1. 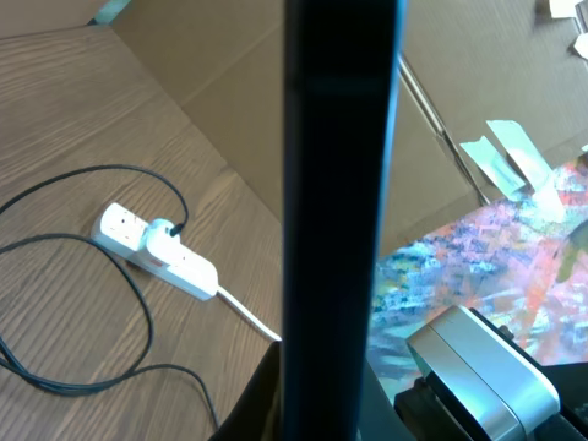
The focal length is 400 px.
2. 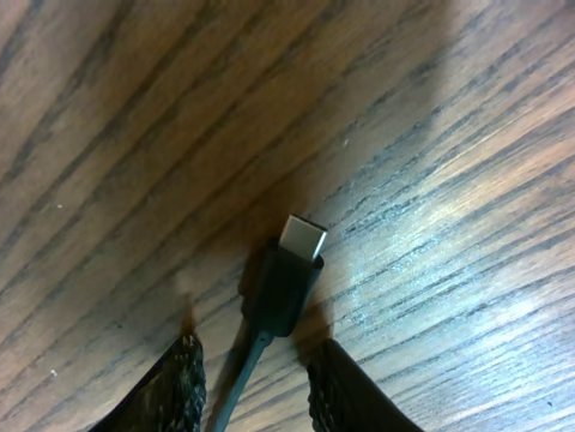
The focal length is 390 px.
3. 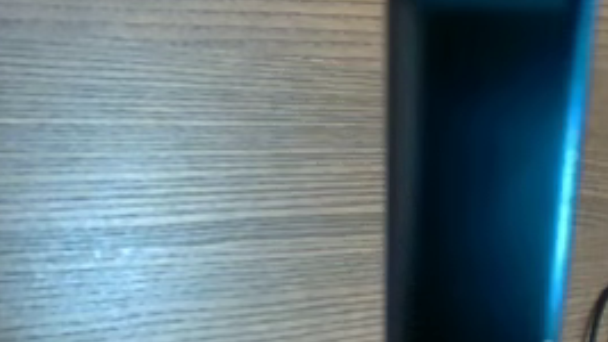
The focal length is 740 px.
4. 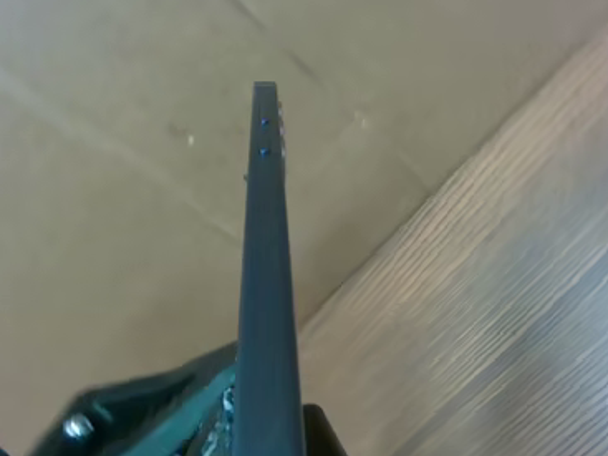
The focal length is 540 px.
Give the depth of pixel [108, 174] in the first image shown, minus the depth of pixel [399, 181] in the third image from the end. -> 523 millimetres
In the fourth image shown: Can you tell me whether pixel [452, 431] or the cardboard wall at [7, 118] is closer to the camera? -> The cardboard wall at [7, 118]
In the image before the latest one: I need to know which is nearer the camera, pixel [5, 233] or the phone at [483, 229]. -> The phone at [483, 229]
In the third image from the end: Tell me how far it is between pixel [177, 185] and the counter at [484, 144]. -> 60 millimetres
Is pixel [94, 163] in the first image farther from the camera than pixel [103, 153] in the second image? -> Yes
